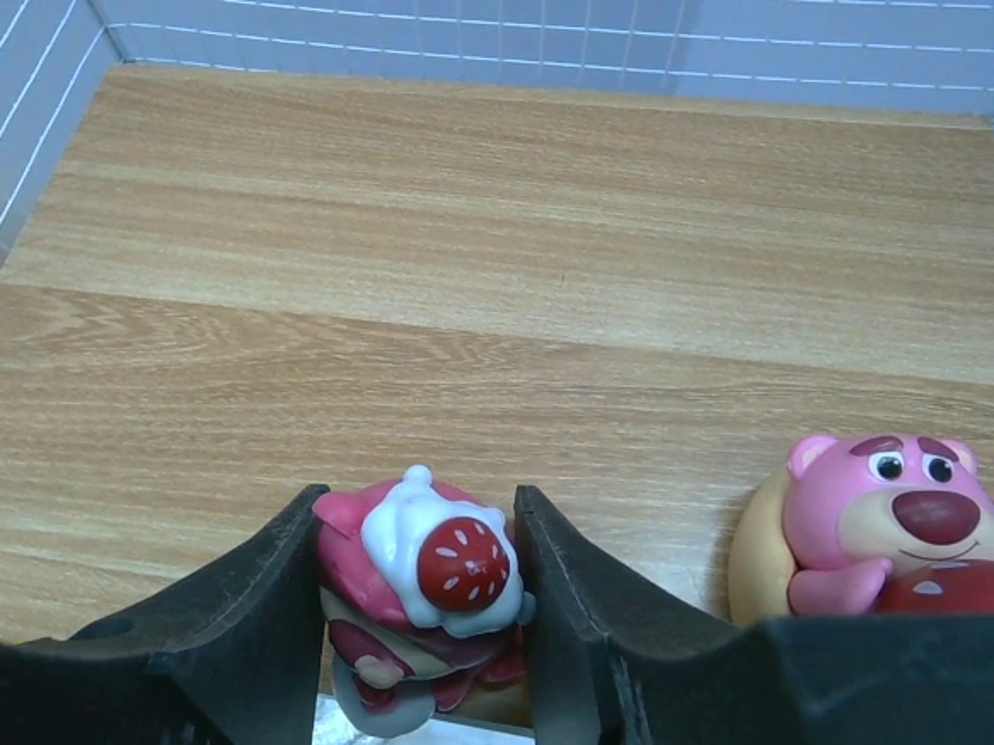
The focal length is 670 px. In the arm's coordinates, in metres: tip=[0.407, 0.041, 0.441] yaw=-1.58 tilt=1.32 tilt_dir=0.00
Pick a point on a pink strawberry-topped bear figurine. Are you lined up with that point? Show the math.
Pink strawberry-topped bear figurine: at (427, 604)
Where the gripper would land if lowered vertically: (425, 501)
Offset right in the image ≈ 0.004 m
Offset up in the image ≈ -0.028 m
Image right, in the arm's axes = (cos(yaw), sin(yaw)) = (cos(-1.58), sin(-1.58)) = (-0.009, -1.000)
Image up, in the arm's axes = (-sin(yaw), cos(yaw)) = (1.000, -0.009)
Move = offset right * image right + offset up * image up = 0.004 * (-0.009, -1.000) + (-0.028) * (1.000, -0.009) = (-0.028, -0.004) m
New position = tip + move = (0.407, 0.041) + (-0.028, -0.004) = (0.379, 0.037) m
Length of the move = sqrt((-0.028)^2 + (-0.004)^2) = 0.028 m
Lined up (within 0.02 m)? 0.028 >= 0.02, so no
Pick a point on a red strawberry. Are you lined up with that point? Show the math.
Red strawberry: at (461, 558)
Where the gripper would land if lowered vertically: (425, 501)
Offset right in the image ≈ 0.010 m
Offset up in the image ≈ -0.022 m
Image right, in the arm's axes = (cos(yaw), sin(yaw)) = (cos(-1.58), sin(-1.58)) = (-0.009, -1.000)
Image up, in the arm's axes = (-sin(yaw), cos(yaw)) = (1.000, -0.009)
Move = offset right * image right + offset up * image up = 0.010 * (-0.009, -1.000) + (-0.022) * (1.000, -0.009) = (-0.022, -0.010) m
New position = tip + move = (0.407, 0.041) + (-0.022, -0.010) = (0.385, 0.031) m
Length of the move = sqrt((-0.022)^2 + (-0.010)^2) = 0.024 m
Lined up (within 0.02 m)? 0.024 >= 0.02, so no
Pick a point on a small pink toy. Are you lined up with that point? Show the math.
Small pink toy: at (885, 515)
Where the gripper would land if lowered vertically: (425, 501)
Offset right in the image ≈ 0.084 m
Offset up in the image ≈ -0.013 m
Image right, in the arm's axes = (cos(yaw), sin(yaw)) = (cos(-1.58), sin(-1.58)) = (-0.009, -1.000)
Image up, in the arm's axes = (-sin(yaw), cos(yaw)) = (1.000, -0.009)
Move = offset right * image right + offset up * image up = 0.084 * (-0.009, -1.000) + (-0.013) * (1.000, -0.009) = (-0.014, -0.084) m
New position = tip + move = (0.407, 0.041) + (-0.014, -0.084) = (0.393, -0.043) m
Length of the move = sqrt((-0.014)^2 + (-0.084)^2) = 0.085 m
Lined up (within 0.02 m)? 0.085 >= 0.02, so no
